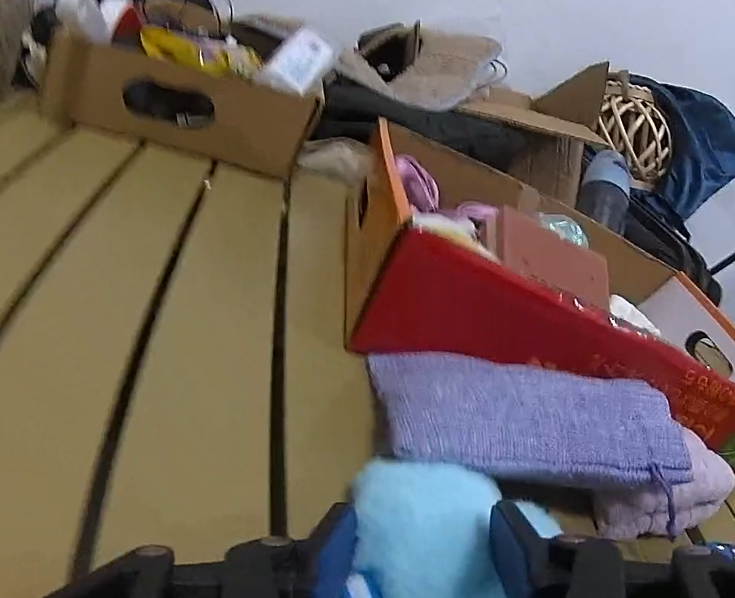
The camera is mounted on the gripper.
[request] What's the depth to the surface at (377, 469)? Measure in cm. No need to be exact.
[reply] 17 cm
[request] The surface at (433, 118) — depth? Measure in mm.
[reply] 521 mm
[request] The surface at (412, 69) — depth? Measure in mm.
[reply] 640 mm
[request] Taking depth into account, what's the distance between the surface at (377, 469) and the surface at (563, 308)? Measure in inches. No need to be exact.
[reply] 5 in
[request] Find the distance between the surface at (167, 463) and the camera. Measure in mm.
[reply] 170 mm
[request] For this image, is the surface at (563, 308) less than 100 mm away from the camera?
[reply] Nope
